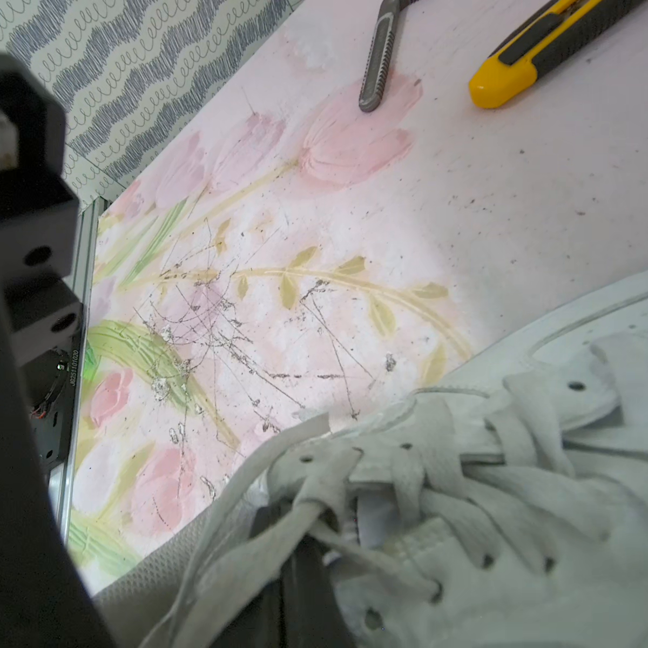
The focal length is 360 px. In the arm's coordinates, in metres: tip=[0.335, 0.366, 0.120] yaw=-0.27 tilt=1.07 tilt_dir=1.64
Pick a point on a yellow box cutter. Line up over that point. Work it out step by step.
Yellow box cutter: at (567, 23)
Where the gripper would land: (277, 523)
Offset right in the image: about 0.139 m
Offset up in the image: about 0.229 m
Image right, in the arm's axes = (cos(yaw), sin(yaw)) = (cos(-0.27), sin(-0.27)) = (0.964, -0.267)
Image up, in the arm's axes = (-sin(yaw), cos(yaw)) = (0.267, 0.964)
Move = offset right * image right + offset up * image up = 0.139 * (0.964, -0.267) + 0.229 * (0.267, 0.964) = (0.195, 0.184) m
Target = tip + move = (0.335, 0.366) + (0.195, 0.184) = (0.530, 0.550) m
Length of the move = sqrt(0.195^2 + 0.184^2) = 0.268 m
Already lined up (within 0.02 m)? 0.268 >= 0.02, so no
